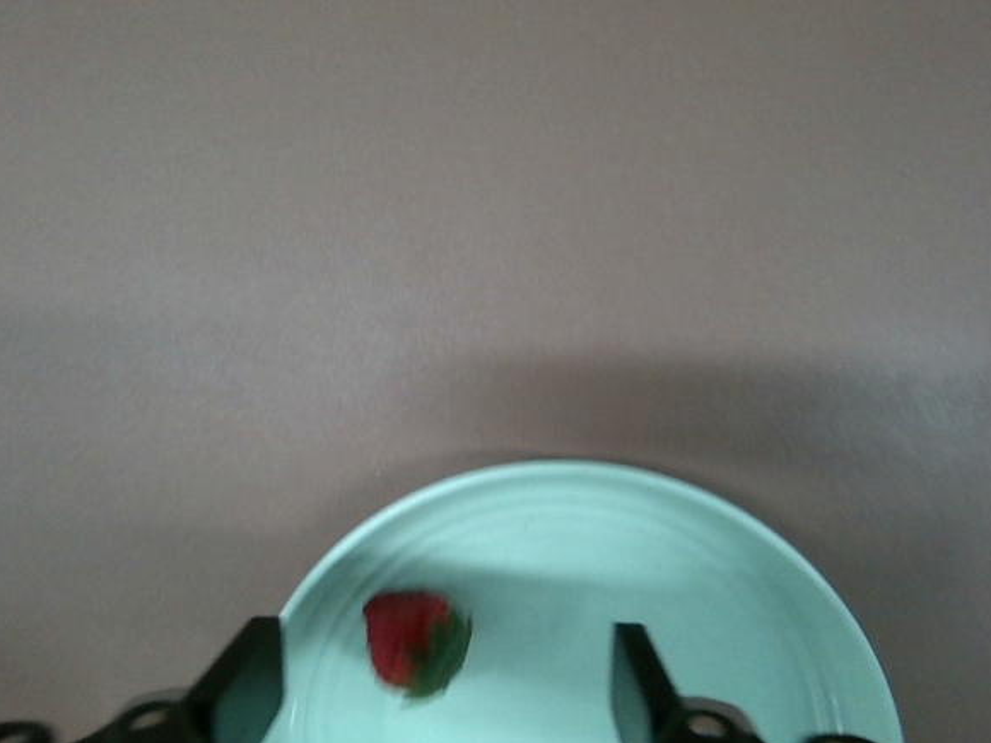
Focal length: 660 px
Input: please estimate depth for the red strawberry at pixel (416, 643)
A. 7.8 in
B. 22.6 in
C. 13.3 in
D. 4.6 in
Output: A
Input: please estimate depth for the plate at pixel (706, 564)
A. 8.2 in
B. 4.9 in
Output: A
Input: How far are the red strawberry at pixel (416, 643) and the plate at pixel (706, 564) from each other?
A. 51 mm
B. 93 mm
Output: B
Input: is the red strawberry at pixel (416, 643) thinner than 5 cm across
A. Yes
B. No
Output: A
